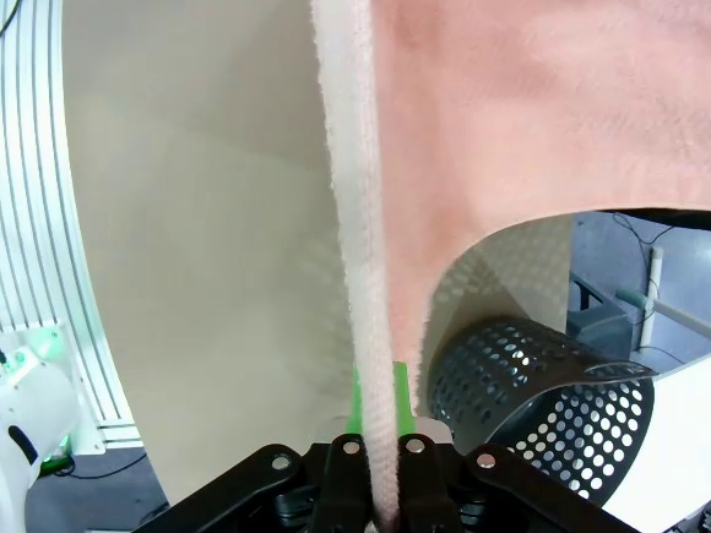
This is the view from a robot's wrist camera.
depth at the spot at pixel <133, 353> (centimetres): 47.4
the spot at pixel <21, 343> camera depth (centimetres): 55.8
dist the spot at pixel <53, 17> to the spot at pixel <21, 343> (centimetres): 50.3
